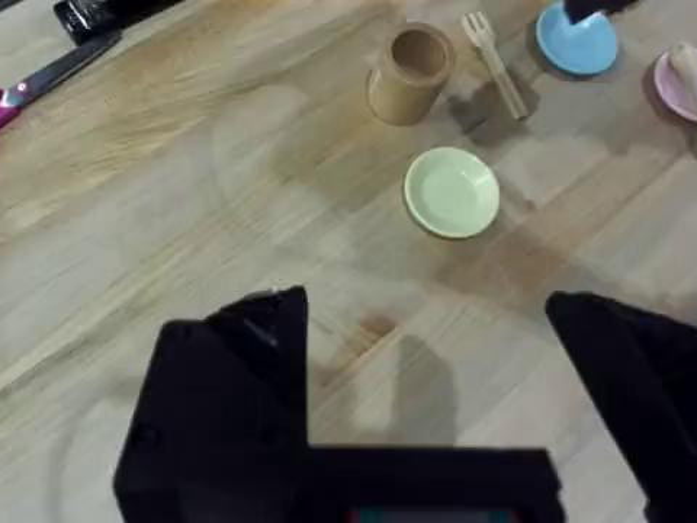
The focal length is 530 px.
From where this photo was taken, how far away is the pale yellow-green plate seen at (452, 192) in inches?
17.5 inches

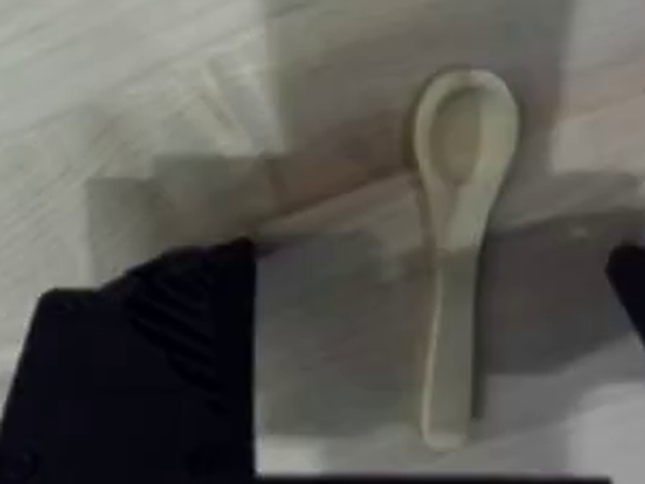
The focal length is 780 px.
From where this photo was taken, how far away is the spoon seen at (456, 254) in inches?
8.4 inches

